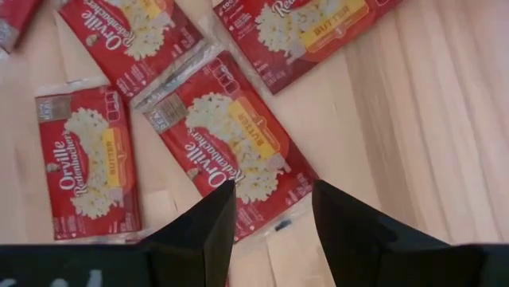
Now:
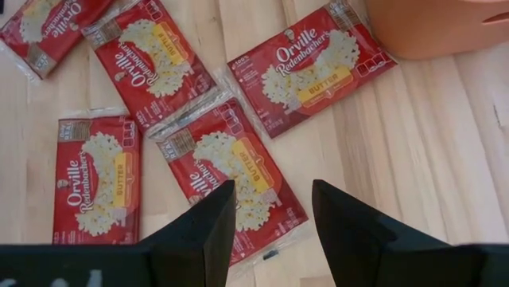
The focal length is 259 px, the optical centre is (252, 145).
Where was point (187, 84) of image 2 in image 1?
[169, 40]
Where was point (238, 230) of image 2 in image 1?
[245, 203]
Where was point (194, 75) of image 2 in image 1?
[176, 28]
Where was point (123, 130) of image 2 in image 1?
[106, 102]
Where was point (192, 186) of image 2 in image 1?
[188, 158]
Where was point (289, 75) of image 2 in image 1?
[288, 14]
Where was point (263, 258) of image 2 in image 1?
[275, 229]
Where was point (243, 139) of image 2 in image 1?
[241, 98]
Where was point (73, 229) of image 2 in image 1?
[71, 214]
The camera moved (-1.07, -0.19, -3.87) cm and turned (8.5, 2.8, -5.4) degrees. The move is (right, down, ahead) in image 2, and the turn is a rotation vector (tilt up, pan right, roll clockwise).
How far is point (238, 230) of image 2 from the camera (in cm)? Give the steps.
In image 1: (245, 203)
Lens distortion: small
Without the rotation = (245, 203) rotated by (-8.5, -2.8, 5.4) degrees = (224, 244)
Disparity in x = 224 - 238 = -14 px
Pixels from centre = 224 - 252 = -28 px
Depth = (focal length · move right - pixels from centre · move ahead) / disparity = (259 · (-1.07) - (-28) · (-3.87)) / (-14) = (-277.13 - 108.36) / (-14) = -385.49 / (-14) = 27.5 cm
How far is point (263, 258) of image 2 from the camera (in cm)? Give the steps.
In image 1: (275, 229)
Lens distortion: small
Without the rotation = (275, 229) rotated by (-8.5, -2.8, 5.4) degrees = (253, 275)
Disparity in y = 275 - 258 = 17 px
Pixels from centre = 275 - 145 = 130 px
Depth = (focal length · move down - pixels from centre · move ahead) / disparity = (259 · (-0.19) - 130 · (-3.87)) / 17 = (-49.21 - (-503.1)) / 17 = 453.89 / 17 = 26.7 cm
